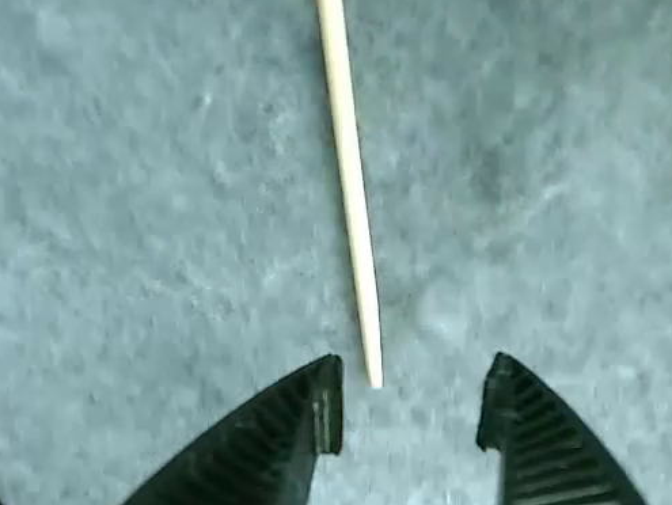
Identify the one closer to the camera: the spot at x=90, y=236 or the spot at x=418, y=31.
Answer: The spot at x=418, y=31.
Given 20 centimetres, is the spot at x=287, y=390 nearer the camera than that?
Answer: Yes.
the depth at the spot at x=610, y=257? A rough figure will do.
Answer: 16 centimetres.
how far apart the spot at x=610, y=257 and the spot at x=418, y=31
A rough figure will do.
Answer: 8 centimetres.
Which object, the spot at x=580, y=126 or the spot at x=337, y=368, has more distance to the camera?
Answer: The spot at x=580, y=126.
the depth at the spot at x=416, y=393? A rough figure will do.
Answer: 19 centimetres.
